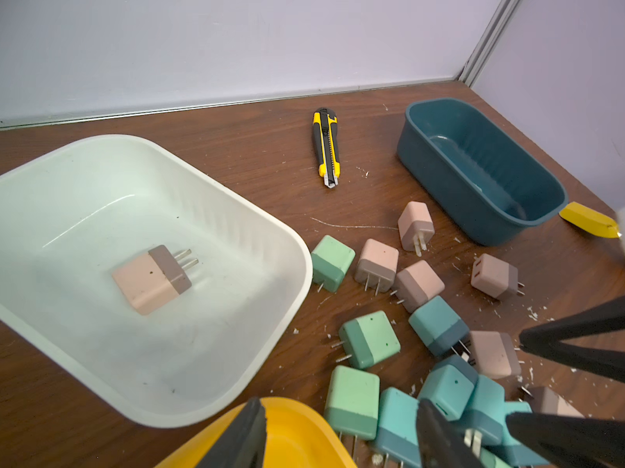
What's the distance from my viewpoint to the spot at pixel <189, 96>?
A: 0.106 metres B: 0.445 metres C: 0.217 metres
B
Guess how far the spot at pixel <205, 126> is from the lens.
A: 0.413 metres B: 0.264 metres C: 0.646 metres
A
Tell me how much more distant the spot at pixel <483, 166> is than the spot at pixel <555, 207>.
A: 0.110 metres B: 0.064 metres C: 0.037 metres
A
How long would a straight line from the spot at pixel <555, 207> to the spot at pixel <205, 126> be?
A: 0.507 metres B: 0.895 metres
A
